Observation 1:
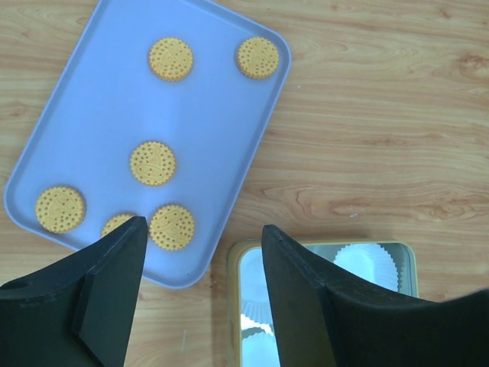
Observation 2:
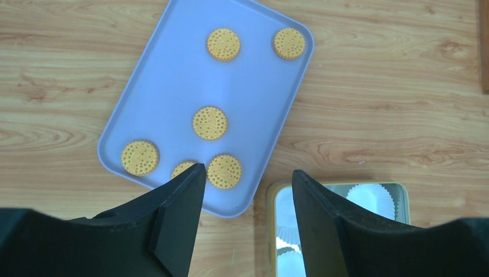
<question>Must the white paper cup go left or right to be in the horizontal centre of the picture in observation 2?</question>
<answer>left</answer>
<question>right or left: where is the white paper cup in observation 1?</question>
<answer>right</answer>
